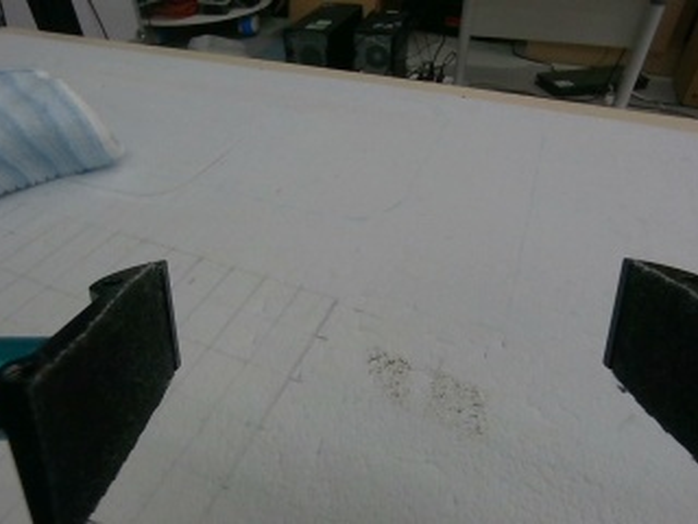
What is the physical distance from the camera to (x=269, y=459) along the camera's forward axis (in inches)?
6.48

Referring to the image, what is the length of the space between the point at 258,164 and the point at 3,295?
0.17 m

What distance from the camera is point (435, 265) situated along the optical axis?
241 mm

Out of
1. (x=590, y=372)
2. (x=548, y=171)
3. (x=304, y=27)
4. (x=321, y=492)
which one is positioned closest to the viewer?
(x=321, y=492)

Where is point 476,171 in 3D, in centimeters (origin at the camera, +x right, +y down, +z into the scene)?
(8.3, -5.9, 31.1)

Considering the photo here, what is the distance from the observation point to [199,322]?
0.699 ft

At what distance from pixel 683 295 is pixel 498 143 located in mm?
286

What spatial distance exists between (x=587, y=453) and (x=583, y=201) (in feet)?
0.54

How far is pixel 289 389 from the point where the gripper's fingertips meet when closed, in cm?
9.1

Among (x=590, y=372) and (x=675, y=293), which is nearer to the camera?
(x=675, y=293)

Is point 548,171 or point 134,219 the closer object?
point 134,219

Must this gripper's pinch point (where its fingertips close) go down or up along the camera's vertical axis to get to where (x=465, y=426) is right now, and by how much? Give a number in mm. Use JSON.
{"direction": "down", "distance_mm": 54}

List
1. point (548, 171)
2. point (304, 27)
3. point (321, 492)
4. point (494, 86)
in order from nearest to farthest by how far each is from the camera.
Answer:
point (321, 492), point (548, 171), point (304, 27), point (494, 86)

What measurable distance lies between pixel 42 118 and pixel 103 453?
0.30 meters

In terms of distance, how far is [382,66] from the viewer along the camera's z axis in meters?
1.68

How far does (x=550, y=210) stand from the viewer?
10.86 inches

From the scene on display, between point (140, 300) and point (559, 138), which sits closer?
point (140, 300)

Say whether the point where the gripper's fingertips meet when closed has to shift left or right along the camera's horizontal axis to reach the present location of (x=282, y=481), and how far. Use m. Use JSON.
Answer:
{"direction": "left", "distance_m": 0.029}

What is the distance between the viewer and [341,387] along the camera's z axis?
18.7 cm

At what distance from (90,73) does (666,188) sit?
0.50 metres

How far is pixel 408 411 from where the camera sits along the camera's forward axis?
17.8 centimetres

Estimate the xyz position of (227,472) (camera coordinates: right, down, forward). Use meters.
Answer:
(-0.042, 0.072, 0.161)

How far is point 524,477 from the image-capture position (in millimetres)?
159

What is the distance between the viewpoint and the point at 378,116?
37.7cm

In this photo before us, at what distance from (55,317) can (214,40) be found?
7.405 feet

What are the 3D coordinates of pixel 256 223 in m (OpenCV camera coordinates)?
(-0.053, -0.022, 0.269)

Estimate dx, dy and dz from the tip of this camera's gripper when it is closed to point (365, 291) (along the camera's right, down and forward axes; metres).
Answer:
(0.001, 0.008, 0.115)
